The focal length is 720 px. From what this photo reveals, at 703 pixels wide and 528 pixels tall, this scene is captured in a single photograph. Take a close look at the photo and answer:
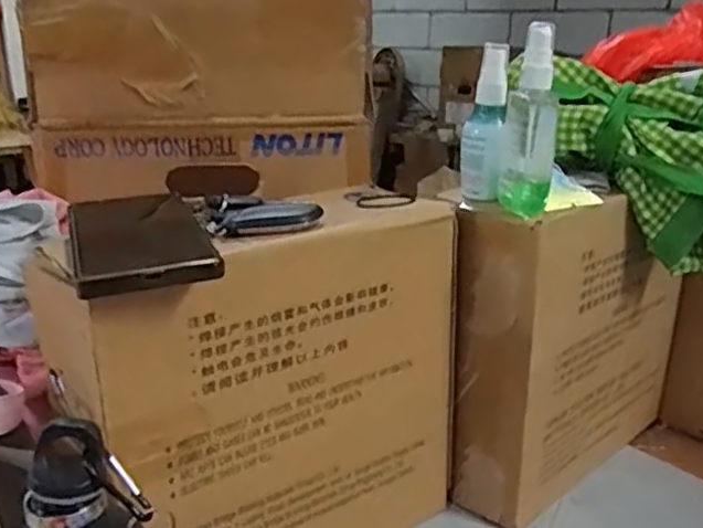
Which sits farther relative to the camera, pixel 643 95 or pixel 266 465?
pixel 643 95

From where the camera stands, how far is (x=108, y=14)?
67.3 cm

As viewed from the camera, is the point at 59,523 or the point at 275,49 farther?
the point at 275,49

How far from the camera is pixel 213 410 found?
0.47 metres

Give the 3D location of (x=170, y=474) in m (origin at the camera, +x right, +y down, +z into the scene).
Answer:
(-0.114, 0.133, 0.461)

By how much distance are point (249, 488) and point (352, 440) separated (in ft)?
0.29

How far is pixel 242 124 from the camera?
71.2cm

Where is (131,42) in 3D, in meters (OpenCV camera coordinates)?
(-0.201, -0.203, 0.672)

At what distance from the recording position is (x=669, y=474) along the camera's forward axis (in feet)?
2.27

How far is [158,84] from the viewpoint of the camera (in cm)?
69.0

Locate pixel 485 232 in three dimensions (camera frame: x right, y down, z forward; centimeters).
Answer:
(10.5, -2.5, 56.2)

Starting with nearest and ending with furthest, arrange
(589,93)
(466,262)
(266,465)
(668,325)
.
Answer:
(266,465) < (466,262) < (589,93) < (668,325)

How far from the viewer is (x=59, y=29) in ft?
2.23

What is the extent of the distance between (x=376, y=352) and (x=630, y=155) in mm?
277

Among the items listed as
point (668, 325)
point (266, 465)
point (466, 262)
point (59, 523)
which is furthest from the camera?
point (668, 325)

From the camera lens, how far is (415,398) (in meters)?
0.58

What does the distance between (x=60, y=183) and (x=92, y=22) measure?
0.508 ft

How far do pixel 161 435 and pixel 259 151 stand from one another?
34.6cm

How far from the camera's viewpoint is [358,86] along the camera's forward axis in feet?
2.37

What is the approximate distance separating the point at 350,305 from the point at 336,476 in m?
0.14

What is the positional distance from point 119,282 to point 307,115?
364 mm

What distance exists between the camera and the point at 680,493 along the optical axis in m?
0.66

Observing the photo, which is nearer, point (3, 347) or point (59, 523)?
point (59, 523)
